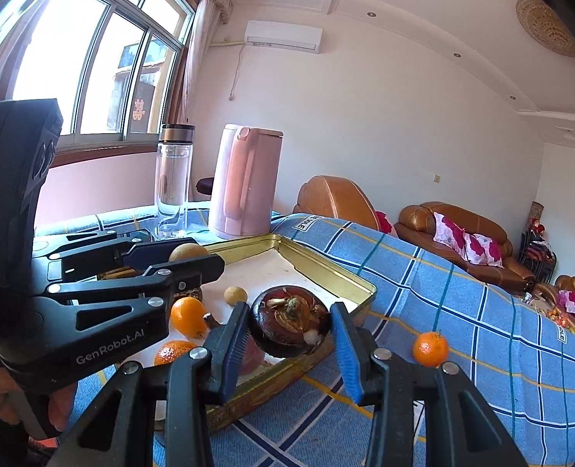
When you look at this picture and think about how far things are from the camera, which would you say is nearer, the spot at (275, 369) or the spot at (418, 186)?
spot at (275, 369)
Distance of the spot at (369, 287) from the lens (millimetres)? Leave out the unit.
282
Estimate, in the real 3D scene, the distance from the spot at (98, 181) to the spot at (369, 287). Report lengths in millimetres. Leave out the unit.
1538
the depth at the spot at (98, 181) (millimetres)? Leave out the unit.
1078
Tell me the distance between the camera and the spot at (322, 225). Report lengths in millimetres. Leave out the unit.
484
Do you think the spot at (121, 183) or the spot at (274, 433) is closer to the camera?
spot at (274, 433)
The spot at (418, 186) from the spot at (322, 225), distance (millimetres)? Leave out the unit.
2542
